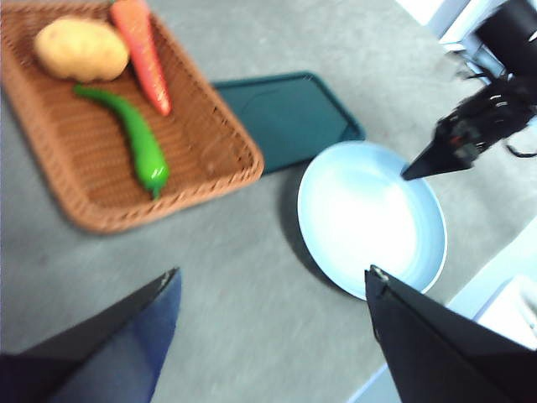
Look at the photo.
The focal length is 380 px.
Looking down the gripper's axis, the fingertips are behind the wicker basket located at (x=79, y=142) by 11 inches.
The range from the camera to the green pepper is 15 inches.
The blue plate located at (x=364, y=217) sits 15 inches from the gripper's fingertips.
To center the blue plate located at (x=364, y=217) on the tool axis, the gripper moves 5 inches to the right and 5 inches down.
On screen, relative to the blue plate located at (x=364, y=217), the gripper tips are lower.
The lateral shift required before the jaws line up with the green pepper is 5 inches to the left.
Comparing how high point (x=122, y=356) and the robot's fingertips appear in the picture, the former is lower.
